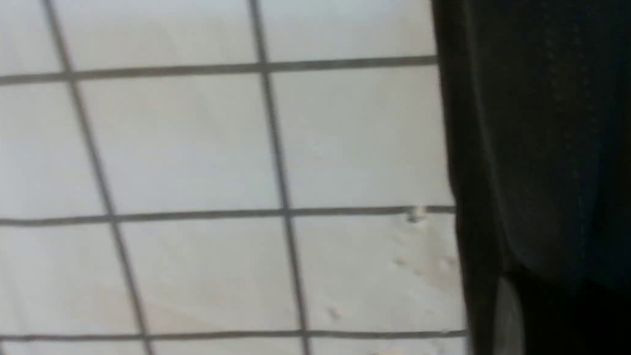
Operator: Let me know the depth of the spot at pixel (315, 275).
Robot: 6.0 inches
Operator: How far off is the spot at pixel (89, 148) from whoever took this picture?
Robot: 5.6 inches
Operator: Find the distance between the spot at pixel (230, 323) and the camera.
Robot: 6.3 inches
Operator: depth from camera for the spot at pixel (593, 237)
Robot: 5.1 inches
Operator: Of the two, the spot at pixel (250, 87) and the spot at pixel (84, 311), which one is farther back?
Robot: the spot at pixel (84, 311)
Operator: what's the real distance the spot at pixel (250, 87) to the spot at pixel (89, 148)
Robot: 1.8 inches
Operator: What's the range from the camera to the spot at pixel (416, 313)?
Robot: 6.1 inches
